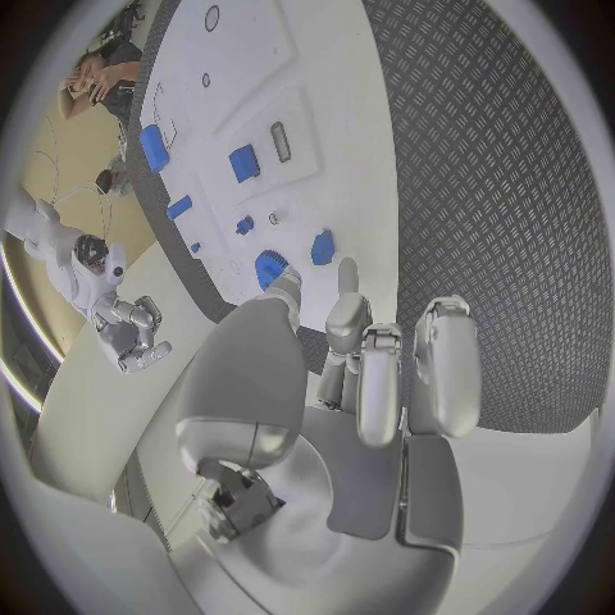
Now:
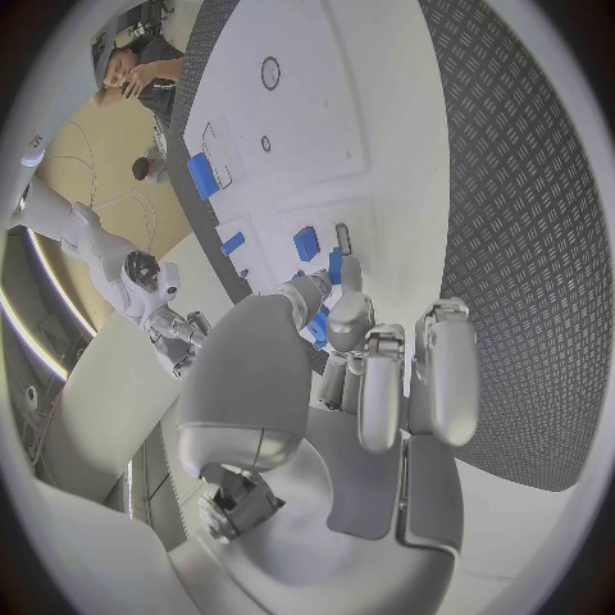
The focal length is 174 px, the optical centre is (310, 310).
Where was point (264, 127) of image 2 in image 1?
[205, 66]
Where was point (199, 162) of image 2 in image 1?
[150, 132]
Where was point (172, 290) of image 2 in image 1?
[118, 271]
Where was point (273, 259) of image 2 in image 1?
[221, 216]
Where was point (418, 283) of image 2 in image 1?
[369, 165]
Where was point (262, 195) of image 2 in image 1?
[204, 140]
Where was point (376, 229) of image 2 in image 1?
[311, 117]
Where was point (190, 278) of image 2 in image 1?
[156, 289]
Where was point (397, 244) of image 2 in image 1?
[337, 123]
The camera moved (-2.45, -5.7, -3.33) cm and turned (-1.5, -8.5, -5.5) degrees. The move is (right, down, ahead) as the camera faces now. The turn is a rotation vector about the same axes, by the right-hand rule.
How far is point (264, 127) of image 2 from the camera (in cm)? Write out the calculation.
In image 1: (205, 66)
Lens distortion: too large to triangulate
Depth by eye: about 11.7 cm
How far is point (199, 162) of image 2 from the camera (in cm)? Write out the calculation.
In image 1: (150, 132)
Lens distortion: too large to triangulate
Depth by eye: about 19.6 cm
